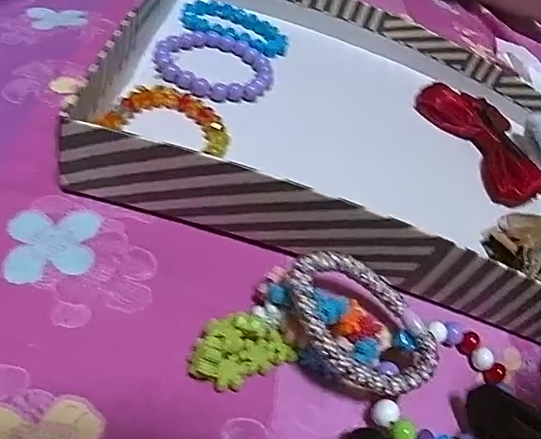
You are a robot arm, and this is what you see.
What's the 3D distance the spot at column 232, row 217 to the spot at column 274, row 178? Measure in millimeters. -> Approx. 28 mm
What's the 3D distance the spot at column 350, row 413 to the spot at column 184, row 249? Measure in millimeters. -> Approx. 88 mm
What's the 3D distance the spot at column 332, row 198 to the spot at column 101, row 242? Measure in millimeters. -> Approx. 87 mm
